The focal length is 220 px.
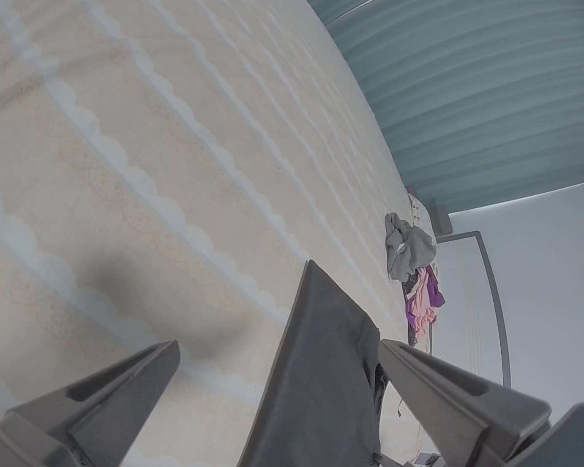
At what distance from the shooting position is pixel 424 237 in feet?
1.926

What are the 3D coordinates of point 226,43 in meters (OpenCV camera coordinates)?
(-0.081, -0.245, 0.221)

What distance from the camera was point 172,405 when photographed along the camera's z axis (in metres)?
0.107

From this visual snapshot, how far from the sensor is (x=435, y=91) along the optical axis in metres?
1.125

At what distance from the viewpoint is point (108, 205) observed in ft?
0.349

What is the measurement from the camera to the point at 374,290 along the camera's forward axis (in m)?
0.438

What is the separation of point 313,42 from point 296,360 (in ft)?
2.660

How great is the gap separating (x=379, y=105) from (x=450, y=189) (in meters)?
0.883

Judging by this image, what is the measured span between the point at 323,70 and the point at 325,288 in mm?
580

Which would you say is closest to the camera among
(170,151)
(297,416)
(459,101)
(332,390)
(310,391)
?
(170,151)

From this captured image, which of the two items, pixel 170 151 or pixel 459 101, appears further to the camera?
pixel 459 101

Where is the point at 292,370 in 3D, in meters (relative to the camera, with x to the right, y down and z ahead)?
(0.001, 0.129, 0.186)

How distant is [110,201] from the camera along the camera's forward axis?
0.107m

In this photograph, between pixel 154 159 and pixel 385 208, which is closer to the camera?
pixel 154 159

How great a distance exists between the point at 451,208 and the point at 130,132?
7.038 feet

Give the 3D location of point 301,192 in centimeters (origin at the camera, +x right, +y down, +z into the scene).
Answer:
(1.2, -5.2, 28.1)

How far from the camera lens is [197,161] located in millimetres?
165

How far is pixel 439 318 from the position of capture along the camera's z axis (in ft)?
3.698

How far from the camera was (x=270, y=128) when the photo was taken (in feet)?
0.842

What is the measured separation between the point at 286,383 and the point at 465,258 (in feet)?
5.350

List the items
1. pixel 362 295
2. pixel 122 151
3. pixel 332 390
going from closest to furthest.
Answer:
pixel 122 151 → pixel 332 390 → pixel 362 295

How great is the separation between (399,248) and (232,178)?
1.747 feet
